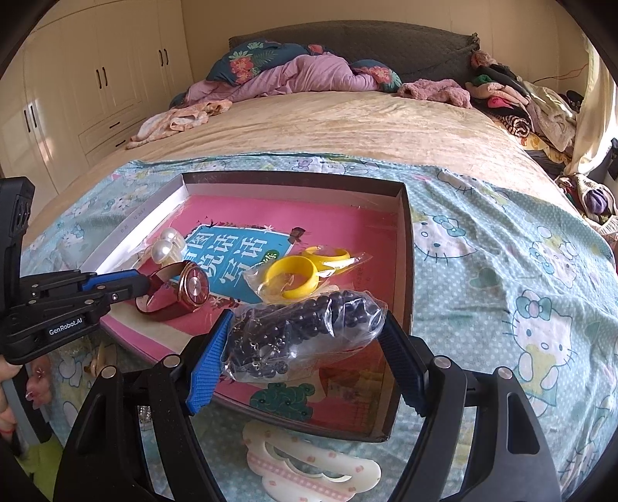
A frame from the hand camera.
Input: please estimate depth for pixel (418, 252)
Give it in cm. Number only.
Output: 20.1
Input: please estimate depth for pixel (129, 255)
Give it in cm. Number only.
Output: 22.9
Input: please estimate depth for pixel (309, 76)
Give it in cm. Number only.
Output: 107.3
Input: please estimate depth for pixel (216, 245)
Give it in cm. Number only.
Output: 22.2
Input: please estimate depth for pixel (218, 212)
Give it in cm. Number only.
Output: 27.0
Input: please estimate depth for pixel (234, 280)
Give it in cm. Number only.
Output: 19.2
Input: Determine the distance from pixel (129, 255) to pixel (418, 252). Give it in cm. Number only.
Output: 32.0
